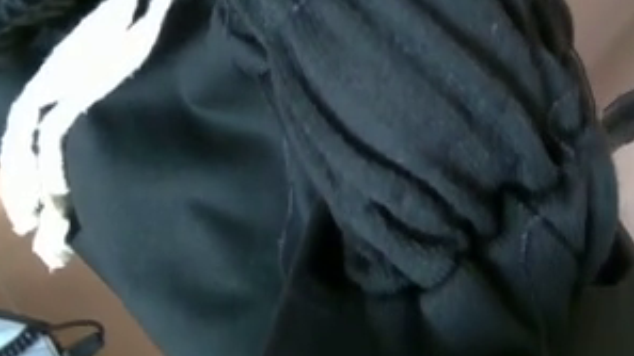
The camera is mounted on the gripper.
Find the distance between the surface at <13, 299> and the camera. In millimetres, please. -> Around 1208 mm
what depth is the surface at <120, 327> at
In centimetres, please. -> Around 119.9 cm
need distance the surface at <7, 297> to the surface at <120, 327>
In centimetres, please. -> Around 19.2 cm
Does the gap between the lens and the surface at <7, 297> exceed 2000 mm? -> Nope
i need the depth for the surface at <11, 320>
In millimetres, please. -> Around 928 mm
